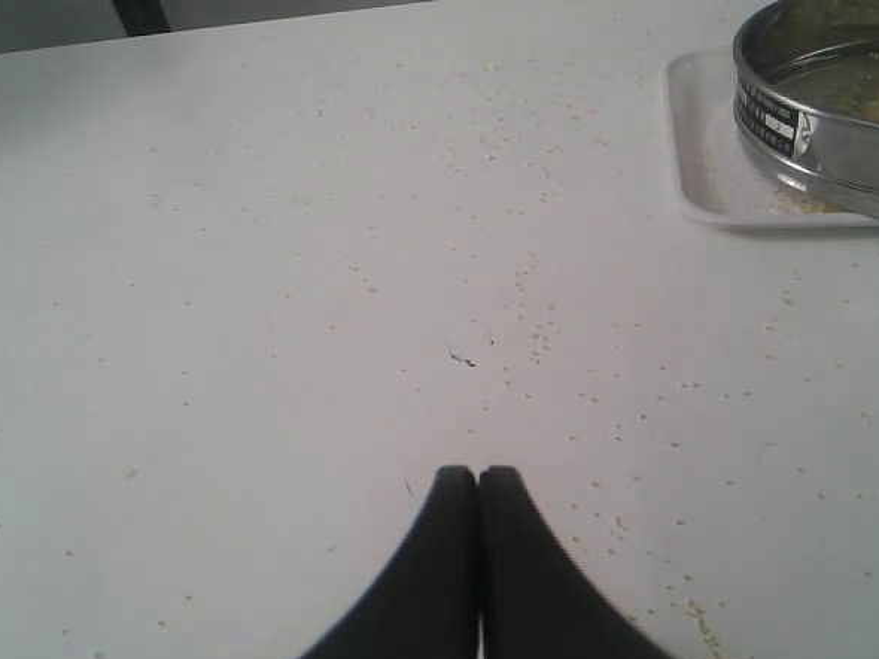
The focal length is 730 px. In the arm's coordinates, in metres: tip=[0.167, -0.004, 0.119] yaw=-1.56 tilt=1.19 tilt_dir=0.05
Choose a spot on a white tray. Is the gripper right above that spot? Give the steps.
White tray: at (721, 190)
Going straight down, the gripper lands: below the picture
Offset right in the picture ~ 0.128 m
Offset up in the picture ~ 0.280 m
Picture right, in the arm's axes = (cos(yaw), sin(yaw)) = (cos(-1.56), sin(-1.56)) = (0.011, -1.000)
Picture up, in the arm's axes = (-sin(yaw), cos(yaw)) = (1.000, 0.011)
Move = offset right * picture right + offset up * picture up = 0.128 * (0.011, -1.000) + 0.280 * (1.000, 0.011) = (0.281, -0.125) m
Target = tip + move = (0.167, -0.004) + (0.281, -0.125) = (0.448, -0.129) m
Distance to move = sqrt(0.281**2 + (-0.125)**2) = 0.308 m
Lined up (within 0.02 m)? 0.308 >= 0.02, so no
